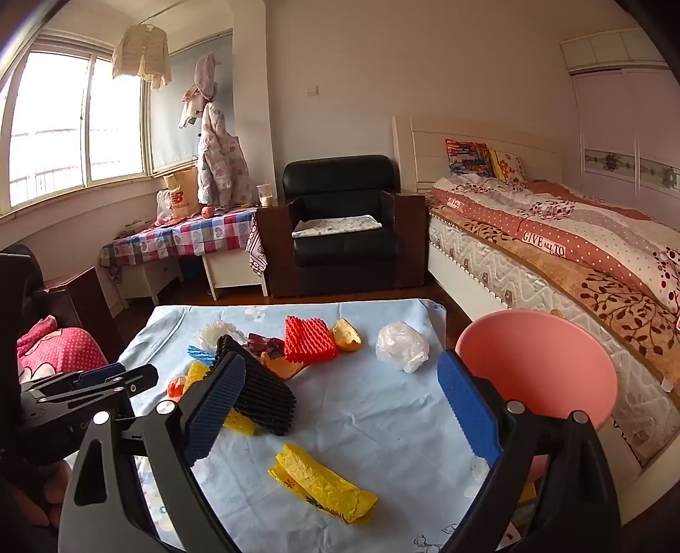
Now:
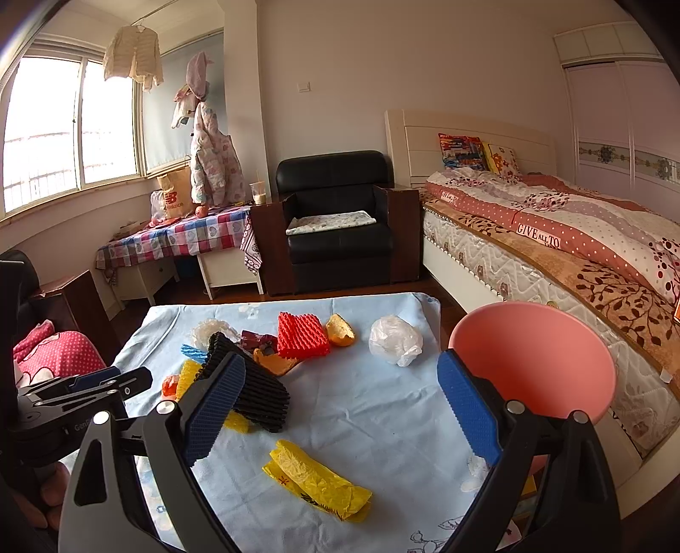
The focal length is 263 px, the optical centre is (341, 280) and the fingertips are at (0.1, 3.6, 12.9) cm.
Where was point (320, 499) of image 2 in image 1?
[326, 502]
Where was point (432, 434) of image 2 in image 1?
[437, 440]
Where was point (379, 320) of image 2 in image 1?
[387, 326]
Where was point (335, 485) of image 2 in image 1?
[342, 489]
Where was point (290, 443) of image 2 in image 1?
[296, 446]
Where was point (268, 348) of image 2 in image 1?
[275, 351]
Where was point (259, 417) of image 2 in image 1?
[265, 421]
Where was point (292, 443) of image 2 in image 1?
[298, 447]
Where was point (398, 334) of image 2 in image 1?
[405, 341]
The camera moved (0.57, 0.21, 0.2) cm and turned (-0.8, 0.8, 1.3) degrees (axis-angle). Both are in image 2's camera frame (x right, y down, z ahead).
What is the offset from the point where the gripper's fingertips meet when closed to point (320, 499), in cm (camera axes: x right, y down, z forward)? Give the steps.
In image 1: (326, 502)
Lens distortion: too large to triangulate
Depth: about 14.1 cm
Right of the camera: about -1.5 cm
Down from the camera: about 15.9 cm
From the fingertips = (right, down, depth) - fingertips = (-1.5, 15.9, 14.1) - (0.1, 3.6, 12.9) = (-1.6, 12.3, 1.2) cm
If I closed now, would that point be between the fingertips? no
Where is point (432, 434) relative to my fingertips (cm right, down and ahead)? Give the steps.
In image 1: (437, 440)
Lens distortion: too large to triangulate
Depth: about 20.1 cm
Right of the camera: about 8.4 cm
Down from the camera: about 14.2 cm
From the fingertips = (right, down, depth) - fingertips = (8.4, 14.2, 20.1) - (0.1, 3.6, 12.9) = (8.3, 10.6, 7.2) cm
If I closed now, would that point be between the fingertips? no
